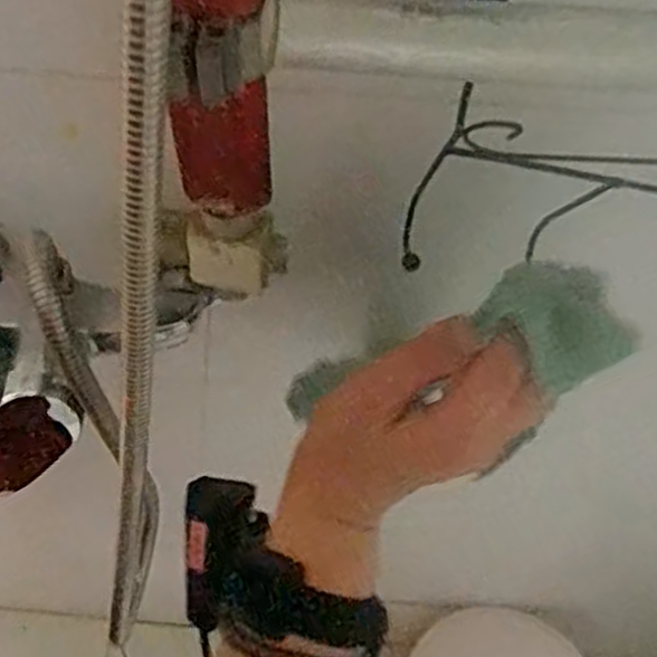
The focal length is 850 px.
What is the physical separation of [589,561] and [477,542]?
15.1cm

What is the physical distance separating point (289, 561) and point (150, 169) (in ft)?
0.653

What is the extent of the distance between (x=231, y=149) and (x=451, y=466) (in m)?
0.164

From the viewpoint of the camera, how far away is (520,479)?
1.271m

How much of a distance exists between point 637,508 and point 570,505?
83 mm

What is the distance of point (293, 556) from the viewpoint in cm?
38.0

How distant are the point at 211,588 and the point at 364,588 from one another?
0.245ft

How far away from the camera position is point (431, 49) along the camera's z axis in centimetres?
20.5

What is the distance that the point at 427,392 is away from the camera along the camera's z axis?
1.170 feet

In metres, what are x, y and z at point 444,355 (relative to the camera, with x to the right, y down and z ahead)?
(0.045, 0.011, 0.354)

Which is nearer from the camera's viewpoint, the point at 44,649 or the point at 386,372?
the point at 386,372

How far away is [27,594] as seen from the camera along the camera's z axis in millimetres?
1331

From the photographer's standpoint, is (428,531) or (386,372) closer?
(386,372)

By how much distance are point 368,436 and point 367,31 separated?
202mm

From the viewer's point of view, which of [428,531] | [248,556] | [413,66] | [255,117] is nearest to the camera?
[413,66]

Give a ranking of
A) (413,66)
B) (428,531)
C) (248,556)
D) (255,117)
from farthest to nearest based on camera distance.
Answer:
(428,531), (248,556), (255,117), (413,66)

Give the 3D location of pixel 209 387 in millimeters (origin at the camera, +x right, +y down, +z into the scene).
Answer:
(-93, 45, 654)

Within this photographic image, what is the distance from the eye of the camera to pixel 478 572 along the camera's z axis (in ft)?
4.374

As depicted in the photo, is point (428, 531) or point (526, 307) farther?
point (428, 531)

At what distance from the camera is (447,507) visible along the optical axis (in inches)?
52.26

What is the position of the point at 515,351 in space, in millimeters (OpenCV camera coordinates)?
(71, 9, 348)

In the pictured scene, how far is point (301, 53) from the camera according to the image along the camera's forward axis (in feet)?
0.659

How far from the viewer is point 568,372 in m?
0.359
